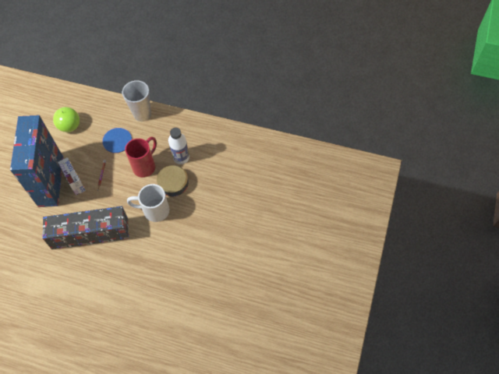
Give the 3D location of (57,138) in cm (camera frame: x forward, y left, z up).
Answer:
(178.7, 56.4, 14.3)

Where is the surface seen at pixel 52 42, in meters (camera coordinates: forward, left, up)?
(2.752, 0.889, 0.653)

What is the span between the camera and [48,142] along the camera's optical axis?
5.348 ft

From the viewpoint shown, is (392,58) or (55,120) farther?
(392,58)

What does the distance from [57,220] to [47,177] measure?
4.66 inches

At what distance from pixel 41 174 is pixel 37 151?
6.2 cm

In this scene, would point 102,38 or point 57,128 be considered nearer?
point 57,128

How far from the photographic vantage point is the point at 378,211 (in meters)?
1.66

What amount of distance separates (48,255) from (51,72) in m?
1.30

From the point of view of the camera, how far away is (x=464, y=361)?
81.20 inches

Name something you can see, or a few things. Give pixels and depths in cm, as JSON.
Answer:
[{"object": "mug", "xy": [139, 149], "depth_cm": 170.6}, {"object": "bottle", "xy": [178, 146], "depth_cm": 165.6}]

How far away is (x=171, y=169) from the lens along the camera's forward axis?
1690 mm

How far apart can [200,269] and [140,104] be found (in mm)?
501

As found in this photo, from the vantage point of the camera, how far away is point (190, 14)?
2812 millimetres

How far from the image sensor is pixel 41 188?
158.5cm

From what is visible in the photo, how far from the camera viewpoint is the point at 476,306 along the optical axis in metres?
2.15

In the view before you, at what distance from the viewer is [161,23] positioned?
2790mm

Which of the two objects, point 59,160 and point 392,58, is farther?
point 392,58
